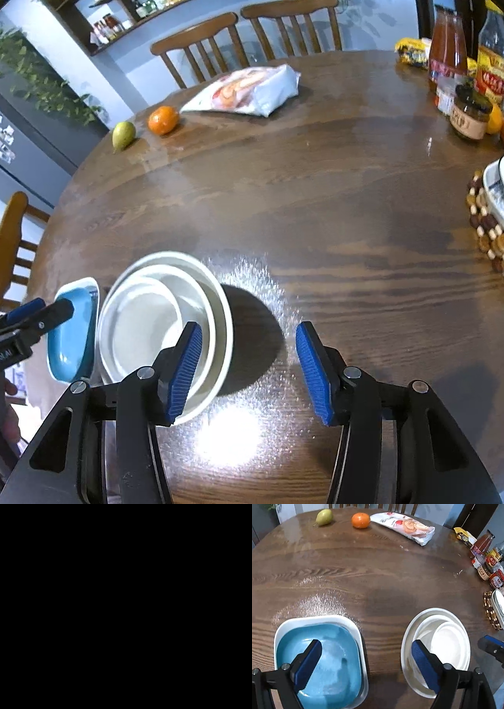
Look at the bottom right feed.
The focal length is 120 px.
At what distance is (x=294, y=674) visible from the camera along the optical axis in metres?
0.06

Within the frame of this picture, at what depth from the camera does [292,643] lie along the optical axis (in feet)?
0.50

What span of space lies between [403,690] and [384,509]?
1338 mm

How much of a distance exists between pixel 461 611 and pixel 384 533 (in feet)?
1.07

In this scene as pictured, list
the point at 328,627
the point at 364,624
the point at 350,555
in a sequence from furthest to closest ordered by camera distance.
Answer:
the point at 350,555, the point at 364,624, the point at 328,627

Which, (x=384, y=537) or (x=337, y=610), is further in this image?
(x=384, y=537)

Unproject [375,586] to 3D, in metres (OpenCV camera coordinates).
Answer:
(-0.004, -0.042, 0.250)

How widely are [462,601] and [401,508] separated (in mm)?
1142

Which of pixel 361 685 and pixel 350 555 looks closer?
pixel 361 685

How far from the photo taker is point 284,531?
0.973ft

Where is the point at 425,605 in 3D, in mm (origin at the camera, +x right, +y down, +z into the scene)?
(104, -2, 255)

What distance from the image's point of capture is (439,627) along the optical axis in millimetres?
151

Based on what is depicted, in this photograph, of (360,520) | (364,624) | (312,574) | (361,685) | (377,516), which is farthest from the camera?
(377,516)

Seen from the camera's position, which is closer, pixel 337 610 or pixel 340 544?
pixel 337 610

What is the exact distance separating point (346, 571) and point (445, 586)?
0.26 m

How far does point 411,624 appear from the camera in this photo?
163 millimetres

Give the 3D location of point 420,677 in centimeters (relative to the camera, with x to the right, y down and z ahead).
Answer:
(5.7, 9.2, 13.5)

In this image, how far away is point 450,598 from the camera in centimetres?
28.2

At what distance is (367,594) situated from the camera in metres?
0.24

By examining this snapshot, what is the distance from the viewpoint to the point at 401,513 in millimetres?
473

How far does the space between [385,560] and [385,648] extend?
20.6 cm

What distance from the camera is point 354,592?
0.771 feet

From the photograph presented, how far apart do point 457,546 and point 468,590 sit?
0.906ft
